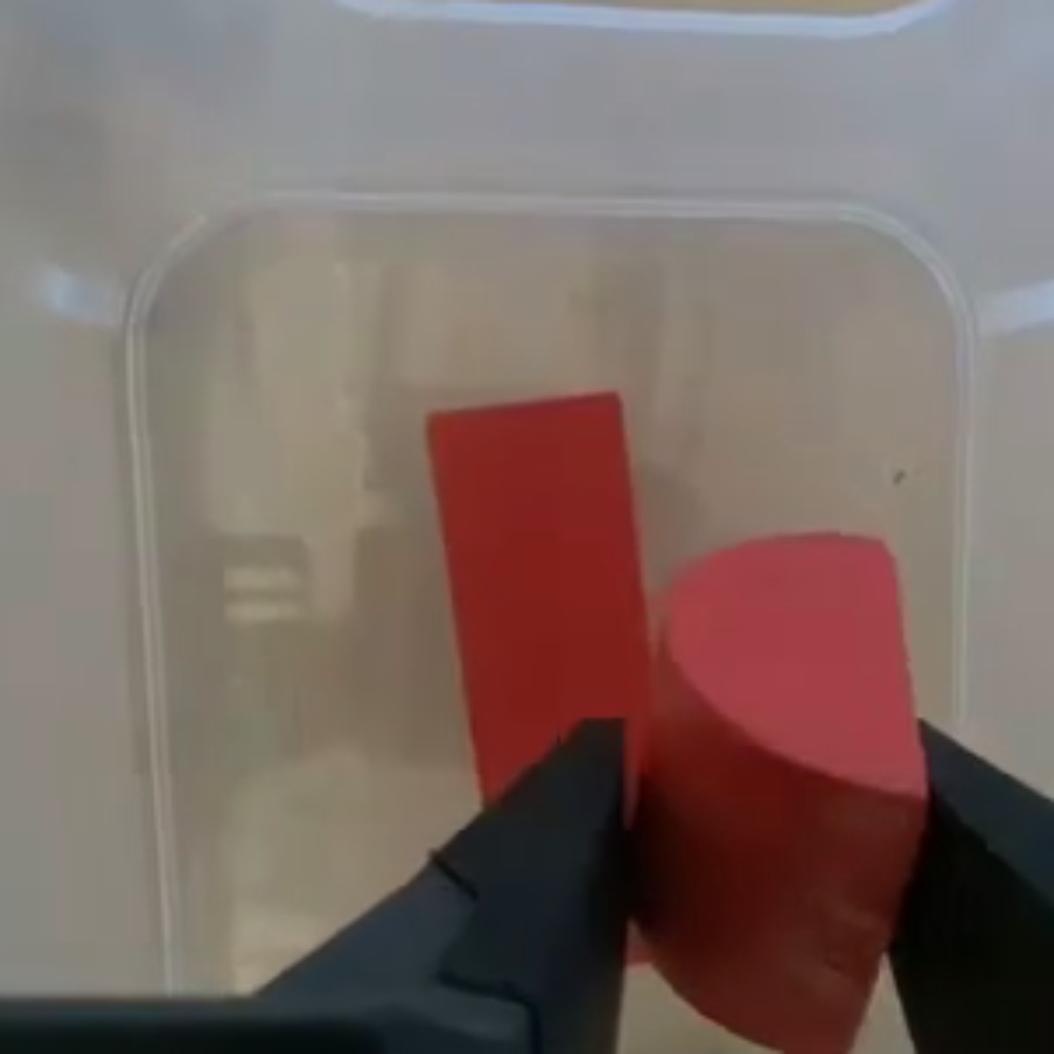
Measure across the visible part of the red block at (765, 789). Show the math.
True size ~ 2.3 cm
Edges: (641, 774), (926, 809)
Apparent size = sqrt((926 - 641)**2 + (809 - 774)**2) = 287 px
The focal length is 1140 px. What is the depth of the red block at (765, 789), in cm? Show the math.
Depth = focal length * true size / apparent size = 1140 * 2.3 / 287 = 9.1 cm
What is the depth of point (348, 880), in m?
0.175
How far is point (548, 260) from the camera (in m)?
0.170
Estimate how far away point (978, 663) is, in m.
0.194
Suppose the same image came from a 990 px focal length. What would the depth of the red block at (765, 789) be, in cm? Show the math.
Depth = focal length * true size / apparent size = 990 * 2.3 / 287 = 7.9 cm
